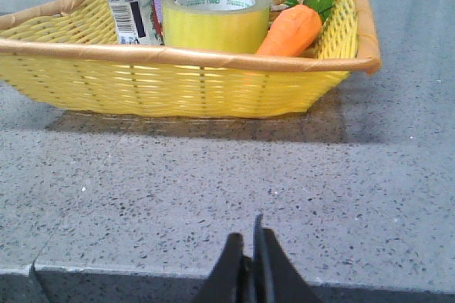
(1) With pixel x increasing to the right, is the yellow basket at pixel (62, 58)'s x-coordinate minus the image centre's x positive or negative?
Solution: Negative.
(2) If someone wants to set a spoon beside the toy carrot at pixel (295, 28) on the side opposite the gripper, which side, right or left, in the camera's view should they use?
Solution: Right.
